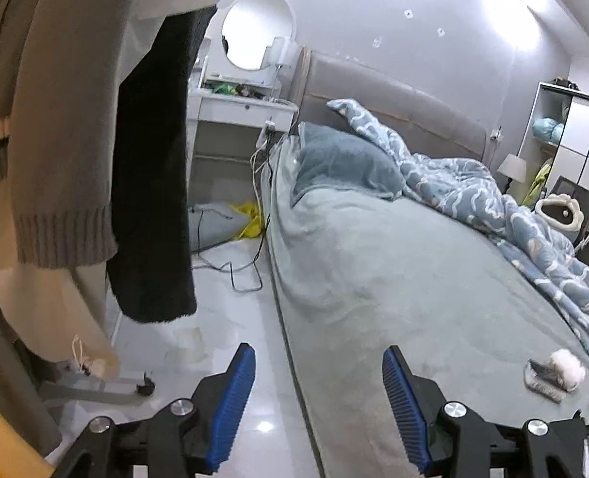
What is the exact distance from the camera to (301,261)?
32.10 inches

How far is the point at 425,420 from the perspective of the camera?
2.52 inches

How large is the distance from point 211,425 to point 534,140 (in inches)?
126.30

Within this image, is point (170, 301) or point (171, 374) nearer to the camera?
point (170, 301)

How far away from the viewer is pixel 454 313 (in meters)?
0.417

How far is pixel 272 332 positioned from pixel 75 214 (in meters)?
0.806

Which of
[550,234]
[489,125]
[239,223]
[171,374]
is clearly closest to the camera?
[171,374]

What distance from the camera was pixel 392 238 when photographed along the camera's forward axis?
64.4 cm

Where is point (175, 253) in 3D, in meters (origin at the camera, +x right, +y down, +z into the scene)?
(-0.190, 0.020, 0.450)

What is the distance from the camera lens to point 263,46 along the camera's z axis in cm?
149.4

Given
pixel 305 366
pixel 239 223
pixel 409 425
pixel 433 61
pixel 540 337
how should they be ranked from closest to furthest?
pixel 409 425 → pixel 540 337 → pixel 305 366 → pixel 239 223 → pixel 433 61

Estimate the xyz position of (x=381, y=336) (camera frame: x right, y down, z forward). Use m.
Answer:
(0.129, 0.145, 0.415)

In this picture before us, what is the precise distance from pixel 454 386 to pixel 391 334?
0.426 feet

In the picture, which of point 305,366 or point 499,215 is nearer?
point 305,366

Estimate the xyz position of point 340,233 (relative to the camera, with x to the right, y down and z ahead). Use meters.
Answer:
(0.106, -0.012, 0.684)

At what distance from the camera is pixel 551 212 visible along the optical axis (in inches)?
60.95

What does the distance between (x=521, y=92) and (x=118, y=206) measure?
2.981m

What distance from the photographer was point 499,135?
1.971 metres

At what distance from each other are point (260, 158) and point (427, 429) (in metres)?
1.513

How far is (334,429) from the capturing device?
1.449 ft

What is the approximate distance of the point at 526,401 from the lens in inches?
9.72

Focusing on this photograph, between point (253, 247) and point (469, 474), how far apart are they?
1361mm
